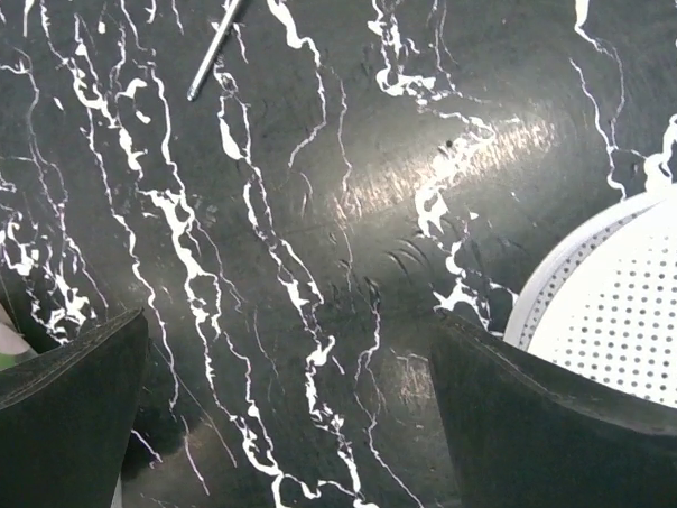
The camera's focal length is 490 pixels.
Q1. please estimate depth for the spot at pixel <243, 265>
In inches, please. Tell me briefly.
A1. Around 11.6 inches.

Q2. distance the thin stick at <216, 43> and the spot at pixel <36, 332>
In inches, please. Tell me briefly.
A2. approx 9.4 inches

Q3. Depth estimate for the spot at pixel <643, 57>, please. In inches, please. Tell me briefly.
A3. I'd estimate 9.6 inches.

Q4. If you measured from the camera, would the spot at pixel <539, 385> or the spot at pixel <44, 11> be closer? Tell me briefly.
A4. Should be the spot at pixel <539, 385>.

